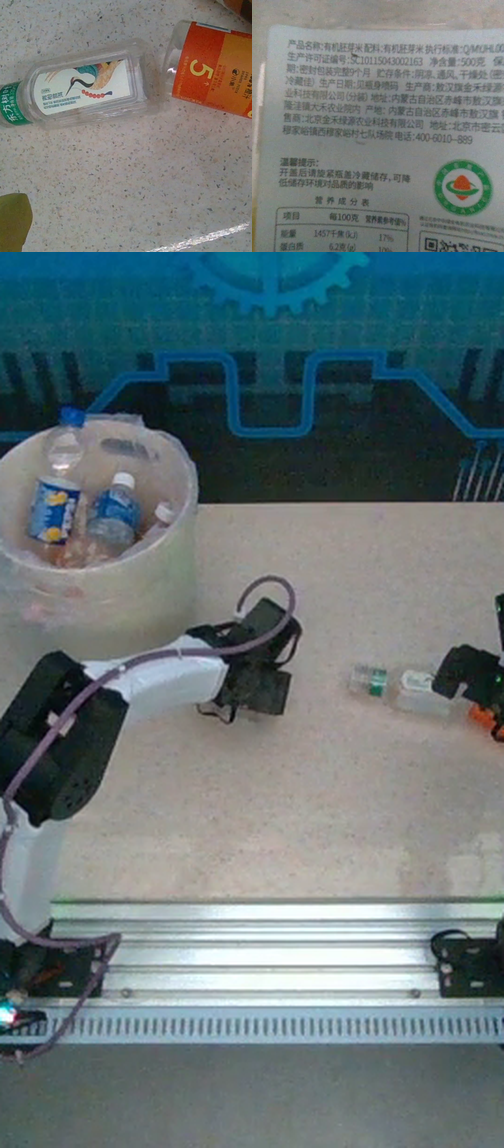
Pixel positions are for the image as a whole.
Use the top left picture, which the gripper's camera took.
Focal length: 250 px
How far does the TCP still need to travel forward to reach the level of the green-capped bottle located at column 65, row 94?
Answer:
approximately 0.102 m
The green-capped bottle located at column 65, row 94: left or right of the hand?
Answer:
left
